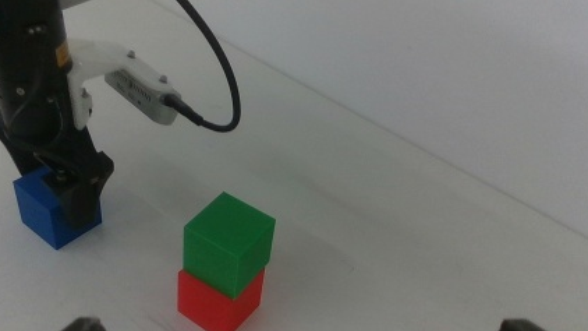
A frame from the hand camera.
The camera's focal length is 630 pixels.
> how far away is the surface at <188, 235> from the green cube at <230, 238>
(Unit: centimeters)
3.2
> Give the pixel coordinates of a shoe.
not in the image
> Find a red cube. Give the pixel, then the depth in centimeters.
<219, 300>, 46.8 centimetres
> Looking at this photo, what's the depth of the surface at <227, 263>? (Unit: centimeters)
43.9
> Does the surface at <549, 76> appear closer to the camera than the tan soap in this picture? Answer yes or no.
no tan soap in this image
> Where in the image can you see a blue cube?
<55, 207>
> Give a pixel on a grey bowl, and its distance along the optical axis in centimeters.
no grey bowl in this image
